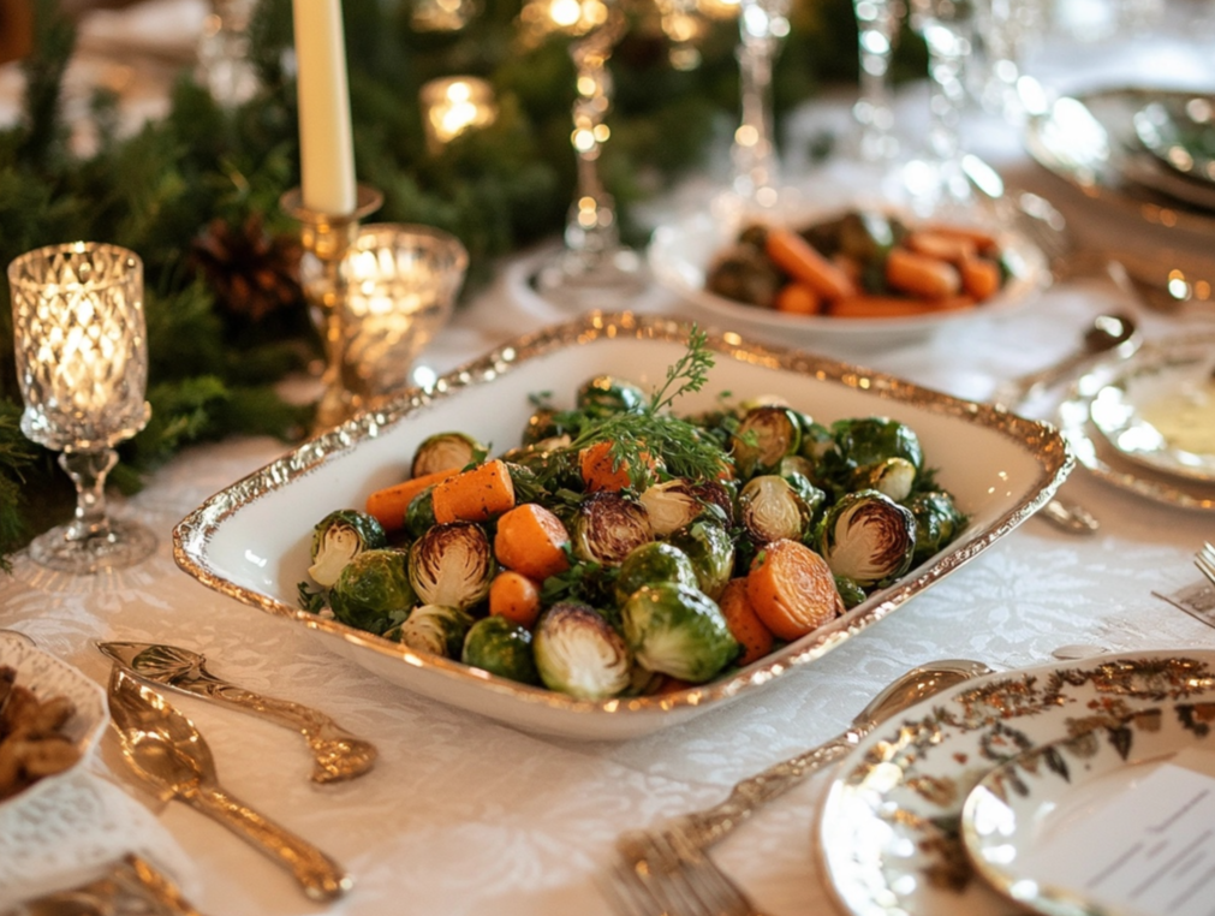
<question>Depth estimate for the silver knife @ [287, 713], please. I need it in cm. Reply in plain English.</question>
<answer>The silver knife @ [287, 713] sits 68.0 centimetres from the camera.</answer>
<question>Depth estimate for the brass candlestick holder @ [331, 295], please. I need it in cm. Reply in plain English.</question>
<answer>The brass candlestick holder @ [331, 295] sits 85.2 centimetres from the camera.</answer>
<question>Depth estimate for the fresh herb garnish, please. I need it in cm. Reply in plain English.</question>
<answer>The fresh herb garnish sits 71.3 centimetres from the camera.</answer>
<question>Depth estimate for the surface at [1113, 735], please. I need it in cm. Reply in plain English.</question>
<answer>The surface at [1113, 735] sits 64.0 centimetres from the camera.</answer>
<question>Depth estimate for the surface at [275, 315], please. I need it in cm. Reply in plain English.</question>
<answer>The surface at [275, 315] sits 95.8 centimetres from the camera.</answer>
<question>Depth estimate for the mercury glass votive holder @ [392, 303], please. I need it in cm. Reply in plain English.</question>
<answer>The mercury glass votive holder @ [392, 303] sits 92.1 centimetres from the camera.</answer>
